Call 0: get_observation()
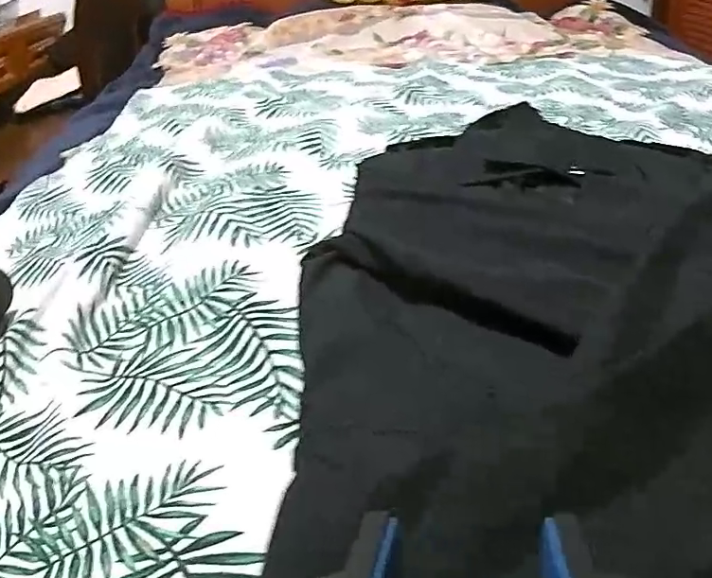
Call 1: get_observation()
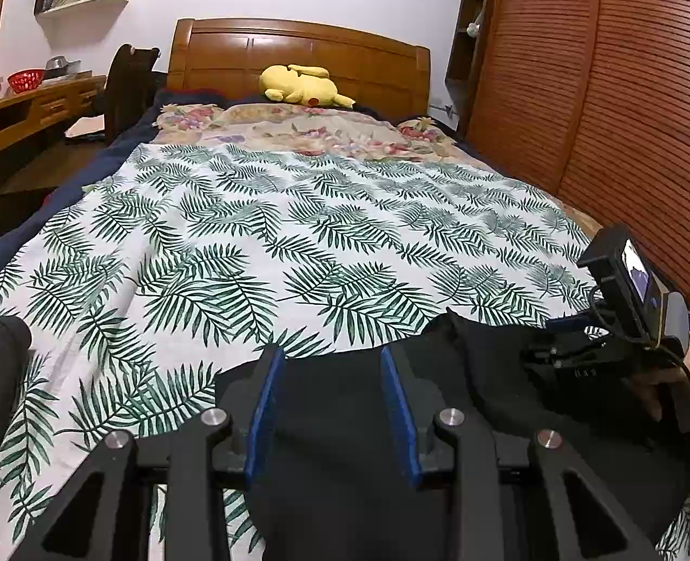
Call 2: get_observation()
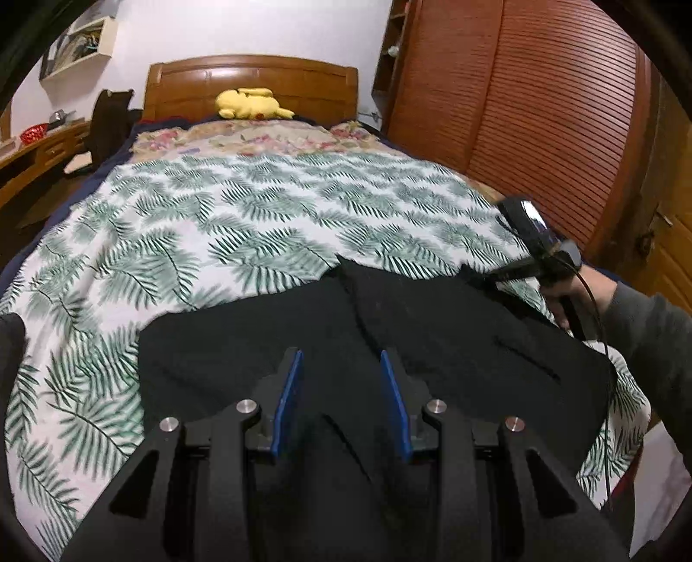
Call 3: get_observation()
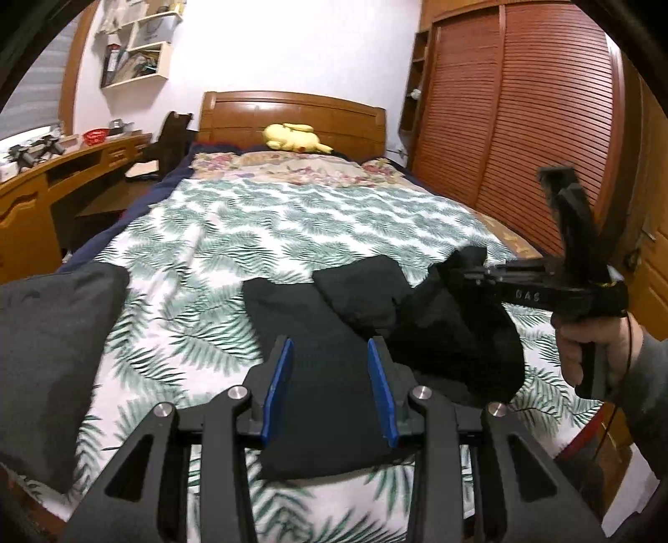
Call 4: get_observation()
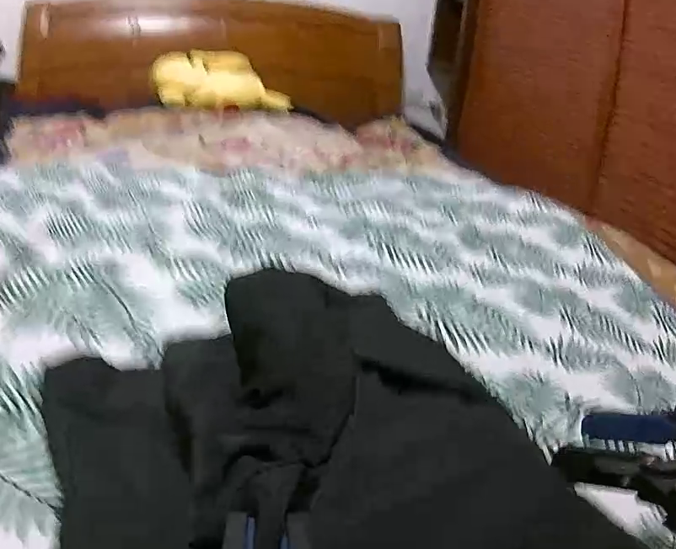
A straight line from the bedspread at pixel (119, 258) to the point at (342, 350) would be 41.8 cm long.
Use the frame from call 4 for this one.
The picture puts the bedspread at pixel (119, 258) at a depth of 56.7 cm.
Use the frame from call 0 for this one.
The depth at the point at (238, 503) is 23.4 cm.
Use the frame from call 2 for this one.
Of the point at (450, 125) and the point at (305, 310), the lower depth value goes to the point at (305, 310).
